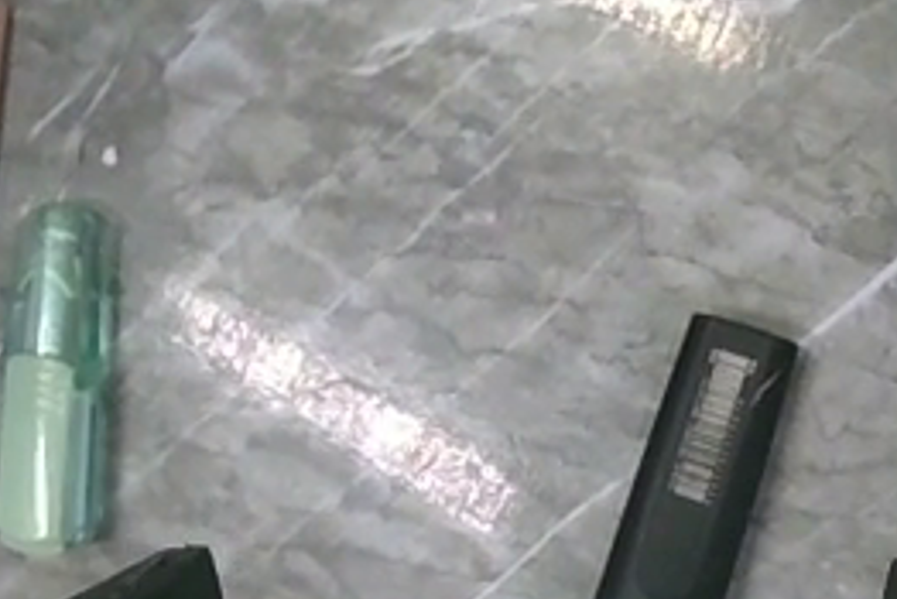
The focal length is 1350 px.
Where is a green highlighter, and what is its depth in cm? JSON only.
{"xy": [683, 528], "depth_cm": 28.9}
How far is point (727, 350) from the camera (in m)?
0.28
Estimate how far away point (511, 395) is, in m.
0.31
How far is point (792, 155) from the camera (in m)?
0.29
